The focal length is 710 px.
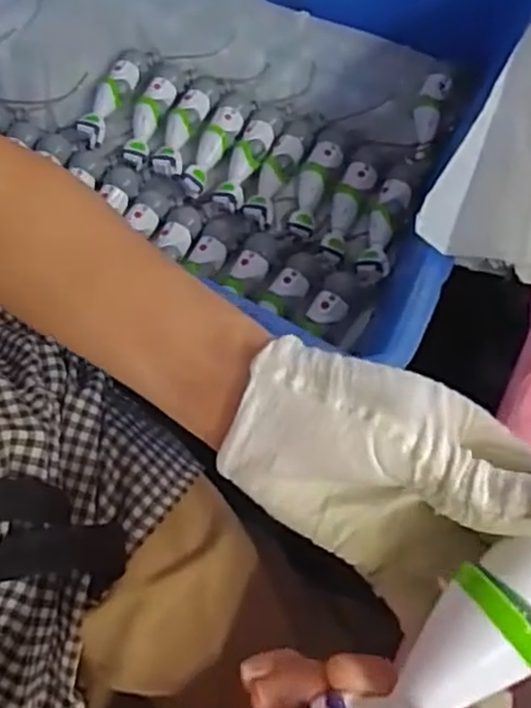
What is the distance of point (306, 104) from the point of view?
75.6 centimetres

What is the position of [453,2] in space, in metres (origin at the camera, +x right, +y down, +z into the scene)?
(0.200, -0.371, 0.720)

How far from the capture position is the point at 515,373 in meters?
0.41

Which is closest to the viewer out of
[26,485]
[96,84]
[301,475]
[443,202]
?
[301,475]

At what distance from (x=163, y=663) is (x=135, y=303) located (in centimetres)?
28.1

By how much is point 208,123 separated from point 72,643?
0.50 m

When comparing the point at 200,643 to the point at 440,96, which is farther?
the point at 440,96

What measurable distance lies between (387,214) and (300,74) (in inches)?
8.03

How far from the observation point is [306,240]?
695 millimetres

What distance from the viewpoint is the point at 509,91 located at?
514 mm

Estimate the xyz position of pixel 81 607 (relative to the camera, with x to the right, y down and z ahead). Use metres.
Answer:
(-0.116, 0.154, 0.472)

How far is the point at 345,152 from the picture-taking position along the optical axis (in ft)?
2.40

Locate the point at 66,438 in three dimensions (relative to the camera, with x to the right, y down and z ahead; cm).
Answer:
(-13.6, 5.5, 49.2)

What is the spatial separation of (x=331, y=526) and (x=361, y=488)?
0.72 inches

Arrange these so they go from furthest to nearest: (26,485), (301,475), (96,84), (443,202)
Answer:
(96,84)
(443,202)
(26,485)
(301,475)

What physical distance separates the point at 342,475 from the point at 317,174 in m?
0.49

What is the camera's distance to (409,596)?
10.93 inches

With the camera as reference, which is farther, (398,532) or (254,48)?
(254,48)

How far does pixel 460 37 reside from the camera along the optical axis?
0.75m

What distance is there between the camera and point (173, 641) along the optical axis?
1.586ft

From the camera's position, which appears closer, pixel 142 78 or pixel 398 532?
pixel 398 532

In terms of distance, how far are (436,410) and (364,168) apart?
19.24 inches

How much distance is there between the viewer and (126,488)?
49.4cm
